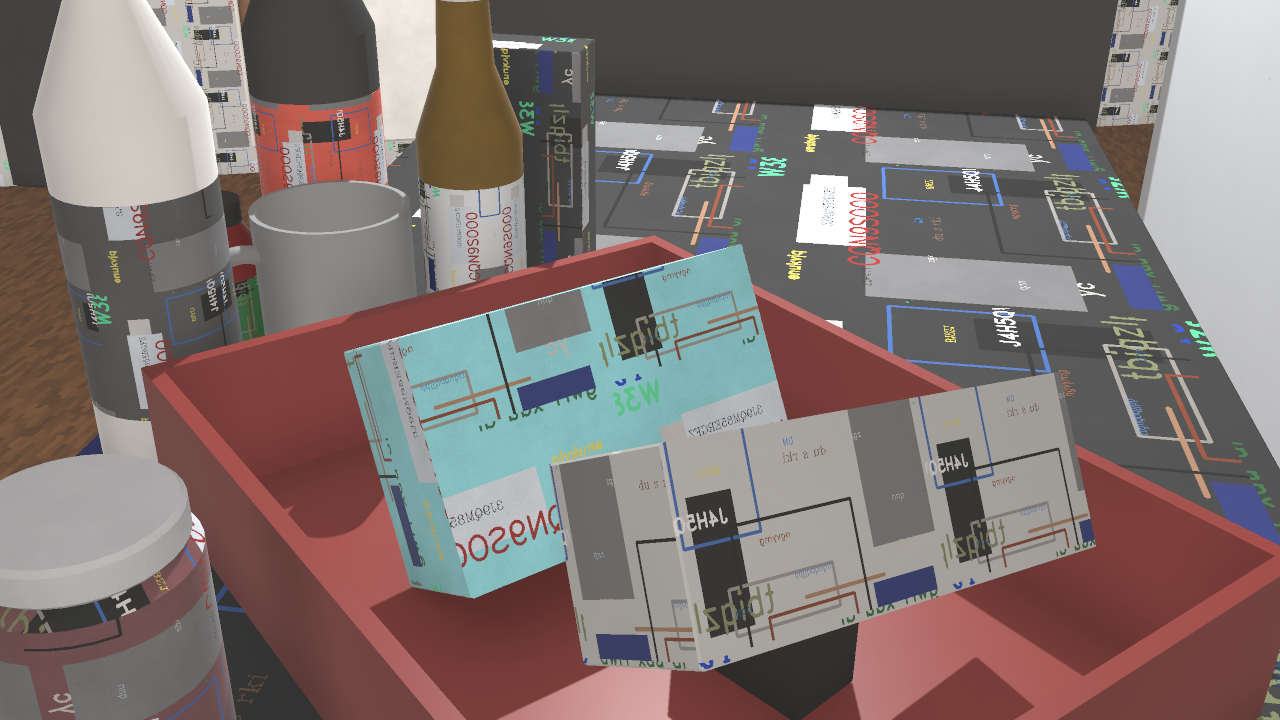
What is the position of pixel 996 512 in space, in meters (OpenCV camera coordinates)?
(0.128, 0.055, 0.458)

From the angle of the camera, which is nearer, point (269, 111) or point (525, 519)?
point (525, 519)

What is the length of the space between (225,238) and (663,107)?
720mm

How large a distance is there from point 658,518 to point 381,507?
276 mm

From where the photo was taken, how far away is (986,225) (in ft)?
3.247

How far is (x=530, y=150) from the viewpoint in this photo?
2.495 feet

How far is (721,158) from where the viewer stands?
113.4 cm

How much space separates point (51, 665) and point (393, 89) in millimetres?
1860

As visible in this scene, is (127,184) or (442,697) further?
(127,184)

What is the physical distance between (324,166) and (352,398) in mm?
159

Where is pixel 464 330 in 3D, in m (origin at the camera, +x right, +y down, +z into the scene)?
(-0.071, -0.012, 0.520)

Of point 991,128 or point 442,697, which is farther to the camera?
point 991,128

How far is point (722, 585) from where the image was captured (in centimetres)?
38.2

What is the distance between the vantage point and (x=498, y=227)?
2.362ft

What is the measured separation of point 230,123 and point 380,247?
329.0 centimetres

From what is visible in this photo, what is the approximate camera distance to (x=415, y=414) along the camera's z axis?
20.06 inches

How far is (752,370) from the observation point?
596 millimetres

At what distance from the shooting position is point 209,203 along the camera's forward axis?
603 millimetres

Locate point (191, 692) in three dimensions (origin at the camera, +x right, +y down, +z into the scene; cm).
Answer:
(-15.3, 11.3, 43.4)

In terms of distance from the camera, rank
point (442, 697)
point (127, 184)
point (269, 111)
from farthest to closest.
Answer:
1. point (269, 111)
2. point (127, 184)
3. point (442, 697)

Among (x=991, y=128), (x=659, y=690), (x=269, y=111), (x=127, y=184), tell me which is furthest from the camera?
(x=991, y=128)

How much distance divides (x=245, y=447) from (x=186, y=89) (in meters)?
0.176

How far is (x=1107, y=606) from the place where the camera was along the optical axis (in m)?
0.541
